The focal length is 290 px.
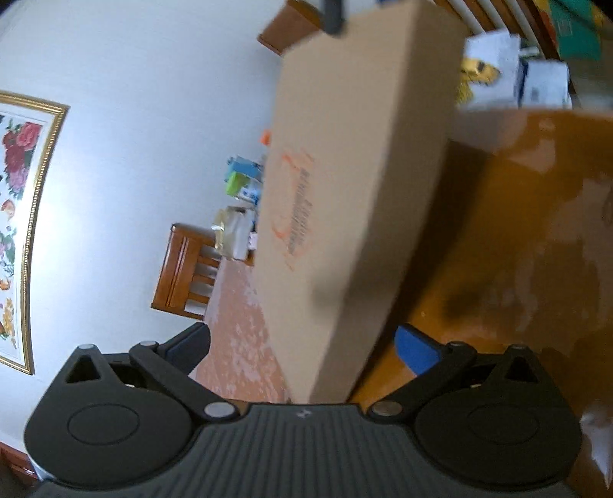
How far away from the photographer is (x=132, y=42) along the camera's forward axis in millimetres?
758

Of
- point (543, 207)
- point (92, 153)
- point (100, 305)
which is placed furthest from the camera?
point (100, 305)

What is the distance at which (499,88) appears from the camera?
1.249 ft

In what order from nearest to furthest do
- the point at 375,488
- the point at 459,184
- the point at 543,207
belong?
the point at 375,488 → the point at 543,207 → the point at 459,184

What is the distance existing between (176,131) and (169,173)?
0.174m

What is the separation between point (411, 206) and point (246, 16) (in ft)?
4.270

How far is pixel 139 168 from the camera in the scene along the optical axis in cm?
96.9

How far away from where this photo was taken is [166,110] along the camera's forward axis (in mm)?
932

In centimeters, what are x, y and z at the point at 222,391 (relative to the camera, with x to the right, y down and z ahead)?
(-14.8, 23.4, 46.8)

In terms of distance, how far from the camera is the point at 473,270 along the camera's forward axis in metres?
0.159

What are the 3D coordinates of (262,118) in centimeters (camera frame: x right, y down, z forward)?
(-17.4, -59.2, 108.8)

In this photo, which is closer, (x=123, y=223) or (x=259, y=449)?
(x=259, y=449)

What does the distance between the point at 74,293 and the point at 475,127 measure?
4.679ft

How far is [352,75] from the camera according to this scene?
129 mm

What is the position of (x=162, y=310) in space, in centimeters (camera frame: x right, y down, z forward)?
(-58.6, 20.4, 108.5)

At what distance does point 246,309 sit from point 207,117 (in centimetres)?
89.5

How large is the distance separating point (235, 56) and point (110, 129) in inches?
23.20

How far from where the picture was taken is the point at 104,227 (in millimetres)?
976

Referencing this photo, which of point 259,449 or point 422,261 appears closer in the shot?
point 259,449

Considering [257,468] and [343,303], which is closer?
[257,468]

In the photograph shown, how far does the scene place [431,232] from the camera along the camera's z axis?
19.7cm

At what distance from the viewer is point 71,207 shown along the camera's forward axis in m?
0.887

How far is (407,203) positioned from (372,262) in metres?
0.034
